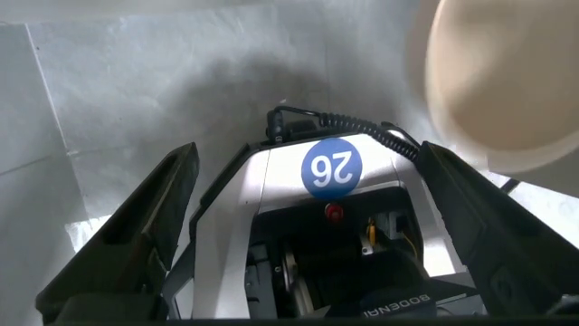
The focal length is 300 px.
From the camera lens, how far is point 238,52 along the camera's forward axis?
0.61 m

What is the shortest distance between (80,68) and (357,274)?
2.021 ft

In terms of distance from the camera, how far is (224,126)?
2.108 feet

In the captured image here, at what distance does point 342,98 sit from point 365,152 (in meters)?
0.27

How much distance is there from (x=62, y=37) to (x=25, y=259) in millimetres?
393

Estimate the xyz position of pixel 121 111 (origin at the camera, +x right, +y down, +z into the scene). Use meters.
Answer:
(-0.337, -0.112, 0.592)

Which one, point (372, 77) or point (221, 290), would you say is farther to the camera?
point (372, 77)

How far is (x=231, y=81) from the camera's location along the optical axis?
2.037ft

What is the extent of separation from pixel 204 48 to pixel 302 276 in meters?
0.47

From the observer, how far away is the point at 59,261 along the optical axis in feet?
1.72

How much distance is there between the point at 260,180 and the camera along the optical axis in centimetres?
44.0

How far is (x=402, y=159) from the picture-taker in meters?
0.47

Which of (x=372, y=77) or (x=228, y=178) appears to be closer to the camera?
(x=228, y=178)

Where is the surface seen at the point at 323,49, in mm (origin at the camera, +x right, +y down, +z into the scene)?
(78, -260, 646)

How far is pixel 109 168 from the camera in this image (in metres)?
0.62

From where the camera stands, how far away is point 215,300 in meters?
0.48

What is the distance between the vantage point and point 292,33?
0.62 meters

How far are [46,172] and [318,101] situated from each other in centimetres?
55.0

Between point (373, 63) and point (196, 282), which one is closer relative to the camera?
point (196, 282)

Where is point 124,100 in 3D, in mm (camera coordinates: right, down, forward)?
(-329, -135, 587)

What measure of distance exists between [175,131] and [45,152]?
22.7 centimetres
